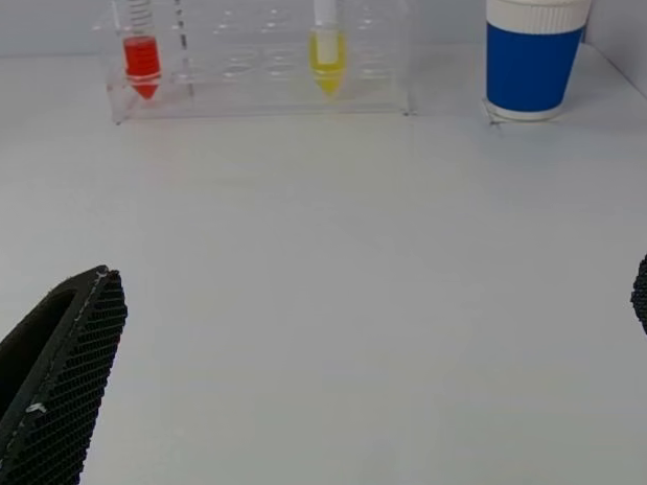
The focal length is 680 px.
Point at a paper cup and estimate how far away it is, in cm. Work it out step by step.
Pixel: (537, 4)
Endpoints: (487, 47), (577, 47)
Apparent size = 577 - 487 = 90 px
Actual size ≈ 6.3 cm
Distance = focal length · actual size / apparent size = 680 · 6.3 / 90 = 47.6 cm
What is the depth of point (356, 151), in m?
0.490
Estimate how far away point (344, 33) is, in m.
0.517
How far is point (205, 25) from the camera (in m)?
0.668
